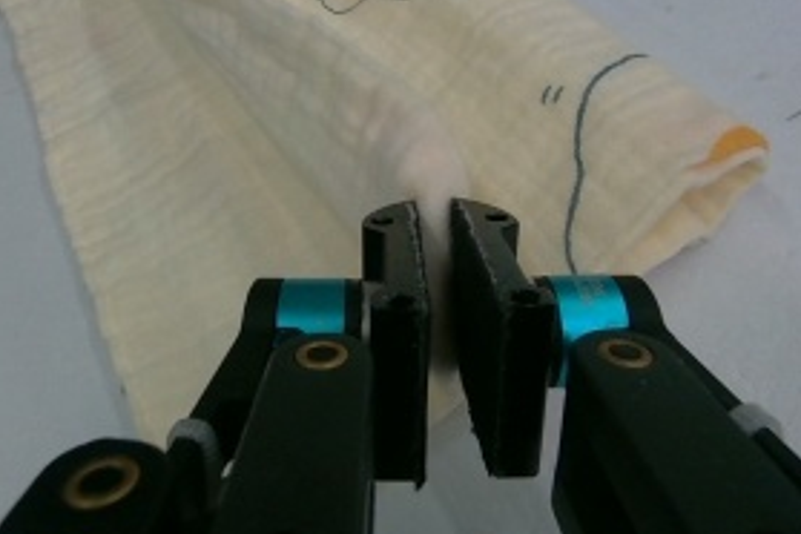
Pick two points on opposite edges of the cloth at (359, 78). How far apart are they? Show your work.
Real size: about 16.0 cm
Edge pixels: (52, 185), (570, 5)
Apparent size = sqrt((570 - 52)^2 + (185 - 5)^2) = 548 px
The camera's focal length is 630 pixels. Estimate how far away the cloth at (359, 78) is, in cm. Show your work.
Depth = focal length * real size / apparent size = 630 * 16.0 / 548 = 18.4 cm
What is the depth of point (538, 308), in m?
0.07
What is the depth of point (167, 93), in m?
0.20
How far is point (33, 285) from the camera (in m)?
0.17
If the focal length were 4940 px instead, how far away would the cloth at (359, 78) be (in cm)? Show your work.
Depth = focal length * real size / apparent size = 4940 * 16.0 / 548 = 144.2 cm
